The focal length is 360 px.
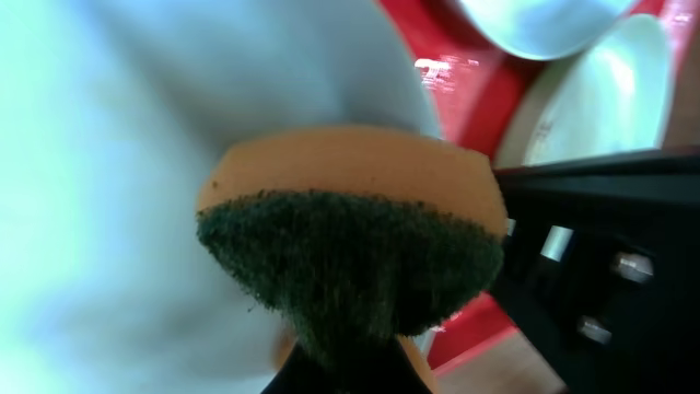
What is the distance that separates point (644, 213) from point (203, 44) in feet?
0.345

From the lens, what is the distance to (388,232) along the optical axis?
63 mm

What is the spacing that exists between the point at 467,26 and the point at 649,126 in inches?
7.47

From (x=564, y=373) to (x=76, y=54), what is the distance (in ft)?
0.460

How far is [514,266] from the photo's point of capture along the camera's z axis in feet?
0.369

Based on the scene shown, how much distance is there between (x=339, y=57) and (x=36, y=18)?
2.47 inches

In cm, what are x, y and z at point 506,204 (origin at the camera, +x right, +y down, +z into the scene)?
(4.6, 0.2, 10.5)

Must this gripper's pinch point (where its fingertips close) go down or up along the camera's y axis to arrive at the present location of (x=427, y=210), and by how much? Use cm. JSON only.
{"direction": "up", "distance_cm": 3.1}

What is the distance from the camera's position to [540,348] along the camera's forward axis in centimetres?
10.4

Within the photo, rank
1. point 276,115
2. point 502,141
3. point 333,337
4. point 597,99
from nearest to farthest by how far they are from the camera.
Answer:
point 333,337 → point 276,115 → point 502,141 → point 597,99

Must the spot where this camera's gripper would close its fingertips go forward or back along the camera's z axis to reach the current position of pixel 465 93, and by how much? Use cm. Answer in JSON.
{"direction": "forward", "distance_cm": 4.9}

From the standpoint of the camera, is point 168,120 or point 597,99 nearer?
point 168,120

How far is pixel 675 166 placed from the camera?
0.089m

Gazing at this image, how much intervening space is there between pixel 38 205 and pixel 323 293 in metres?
0.060

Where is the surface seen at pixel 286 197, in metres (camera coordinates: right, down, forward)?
(-0.012, 0.000, 0.065)

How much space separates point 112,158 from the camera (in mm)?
75

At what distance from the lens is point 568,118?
0.195 meters

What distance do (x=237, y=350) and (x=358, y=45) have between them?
9.6cm

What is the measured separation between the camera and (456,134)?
0.490 feet

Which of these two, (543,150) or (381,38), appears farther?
(543,150)

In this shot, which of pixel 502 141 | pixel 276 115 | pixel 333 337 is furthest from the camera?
pixel 502 141

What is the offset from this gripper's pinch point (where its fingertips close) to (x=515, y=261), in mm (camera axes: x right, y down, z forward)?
(54, -14, 18)

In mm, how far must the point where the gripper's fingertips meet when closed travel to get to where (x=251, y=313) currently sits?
33

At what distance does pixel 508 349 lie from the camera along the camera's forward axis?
0.857ft

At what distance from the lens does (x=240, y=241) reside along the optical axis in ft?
0.222

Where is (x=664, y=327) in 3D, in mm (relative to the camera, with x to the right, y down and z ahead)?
(72, 30, 81)
